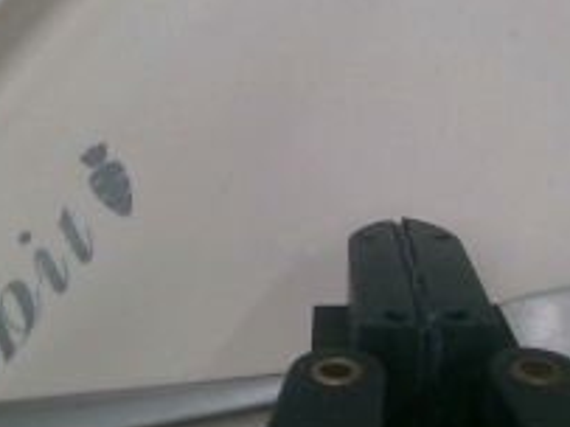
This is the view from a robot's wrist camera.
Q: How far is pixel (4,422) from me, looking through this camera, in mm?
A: It's about 118mm away.
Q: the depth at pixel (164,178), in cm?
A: 13.4cm, roughly.
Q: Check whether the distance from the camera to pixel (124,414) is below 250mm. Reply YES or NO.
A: YES
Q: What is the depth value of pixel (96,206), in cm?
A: The camera is 13.4cm from pixel (96,206).
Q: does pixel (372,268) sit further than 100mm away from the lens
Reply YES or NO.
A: NO
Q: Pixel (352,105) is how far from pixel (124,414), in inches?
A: 3.0in or so.
